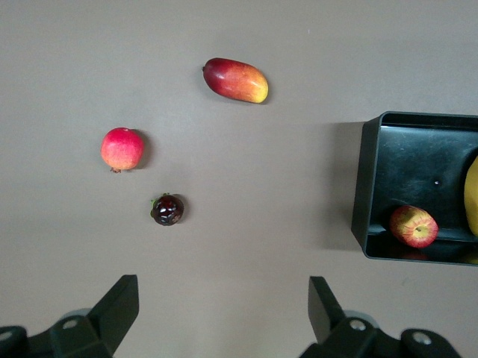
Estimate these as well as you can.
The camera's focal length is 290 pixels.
[request] To center the gripper on the pinkish-red round fruit located at (122, 145), go left or right?
[reply] For the pinkish-red round fruit located at (122, 145), it's left.
[request] To center the gripper on the small dark round fruit located at (168, 208), go left or right?
[reply] For the small dark round fruit located at (168, 208), it's left.
[request] How far does the arm still need to advance before the fingertips are even with the oblong red-yellow fruit located at (234, 80)?
[reply] The oblong red-yellow fruit located at (234, 80): 0.352 meters.
